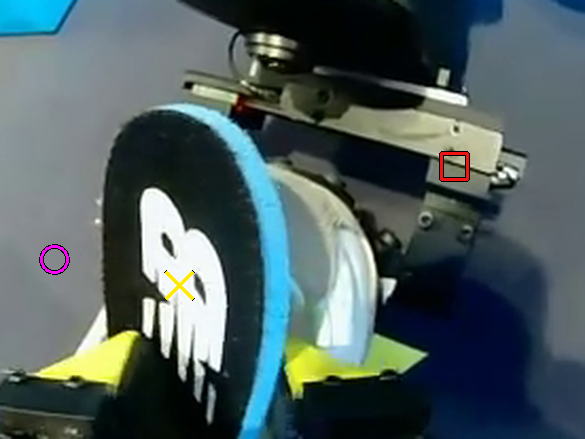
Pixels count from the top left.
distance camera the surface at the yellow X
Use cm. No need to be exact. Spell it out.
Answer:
nine centimetres
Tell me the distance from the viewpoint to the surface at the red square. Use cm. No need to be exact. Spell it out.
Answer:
thirteen centimetres
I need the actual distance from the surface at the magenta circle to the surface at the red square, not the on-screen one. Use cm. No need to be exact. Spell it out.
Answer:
twenty-four centimetres
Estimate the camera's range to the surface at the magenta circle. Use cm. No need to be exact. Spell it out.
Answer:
twenty-six centimetres
